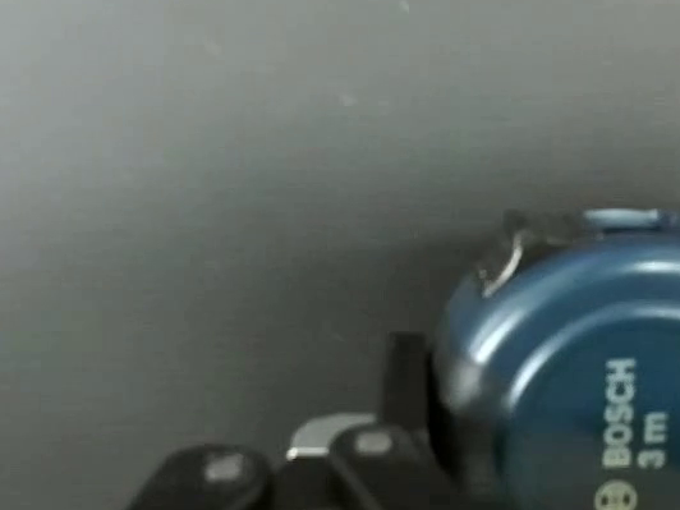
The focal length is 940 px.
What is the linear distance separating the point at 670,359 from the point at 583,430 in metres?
0.02

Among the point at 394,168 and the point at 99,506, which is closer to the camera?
the point at 394,168

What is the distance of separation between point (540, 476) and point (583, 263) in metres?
0.03

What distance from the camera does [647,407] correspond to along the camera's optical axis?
135 millimetres

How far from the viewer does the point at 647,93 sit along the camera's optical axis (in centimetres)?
17.0

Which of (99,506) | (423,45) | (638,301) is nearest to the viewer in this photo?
(638,301)

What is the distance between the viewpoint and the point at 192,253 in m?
0.18

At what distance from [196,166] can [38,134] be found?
0.092 feet

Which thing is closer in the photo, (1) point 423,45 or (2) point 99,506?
(1) point 423,45

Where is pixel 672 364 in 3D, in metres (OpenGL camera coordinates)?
(0.049, -0.016, -0.133)

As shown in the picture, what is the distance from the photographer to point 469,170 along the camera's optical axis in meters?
0.17

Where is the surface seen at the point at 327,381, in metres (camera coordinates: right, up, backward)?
(-0.002, -0.026, -0.190)

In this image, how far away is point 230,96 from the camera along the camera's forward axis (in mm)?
172

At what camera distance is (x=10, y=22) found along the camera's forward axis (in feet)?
0.56

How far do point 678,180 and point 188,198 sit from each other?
9.3 centimetres

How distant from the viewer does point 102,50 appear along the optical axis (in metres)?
0.17

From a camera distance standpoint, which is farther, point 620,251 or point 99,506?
point 99,506

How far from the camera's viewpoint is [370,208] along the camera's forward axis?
0.18 metres

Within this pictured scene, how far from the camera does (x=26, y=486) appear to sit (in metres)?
0.20

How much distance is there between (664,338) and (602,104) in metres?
0.06

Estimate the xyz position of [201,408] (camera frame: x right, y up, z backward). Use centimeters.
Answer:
(-2.8, -3.1, -19.2)

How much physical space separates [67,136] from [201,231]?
0.03 metres

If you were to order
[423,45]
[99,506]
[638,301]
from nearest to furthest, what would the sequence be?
[638,301]
[423,45]
[99,506]
